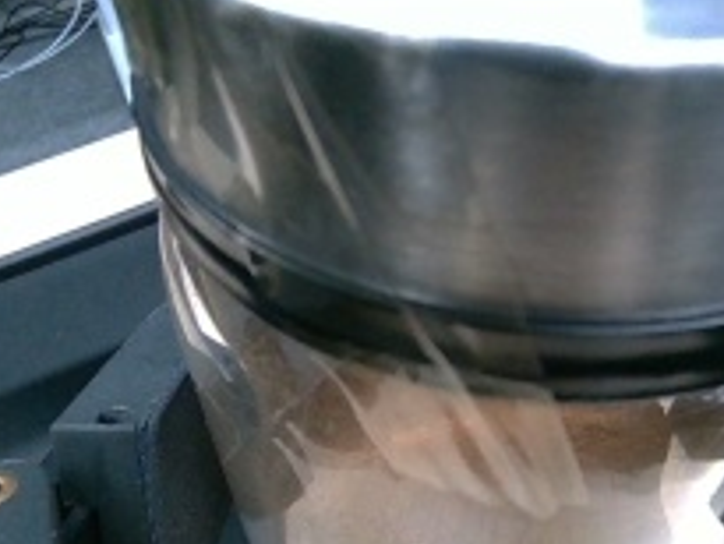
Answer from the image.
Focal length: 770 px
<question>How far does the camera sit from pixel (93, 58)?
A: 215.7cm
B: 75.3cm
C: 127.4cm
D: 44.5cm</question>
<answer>A</answer>
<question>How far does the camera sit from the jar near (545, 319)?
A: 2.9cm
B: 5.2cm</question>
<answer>B</answer>
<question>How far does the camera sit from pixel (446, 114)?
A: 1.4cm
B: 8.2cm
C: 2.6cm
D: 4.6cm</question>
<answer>D</answer>
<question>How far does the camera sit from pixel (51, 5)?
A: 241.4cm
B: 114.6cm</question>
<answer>A</answer>
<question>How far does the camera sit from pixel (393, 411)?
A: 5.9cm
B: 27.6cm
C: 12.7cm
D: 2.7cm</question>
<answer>A</answer>
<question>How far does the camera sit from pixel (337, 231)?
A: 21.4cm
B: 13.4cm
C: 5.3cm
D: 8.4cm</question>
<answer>C</answer>
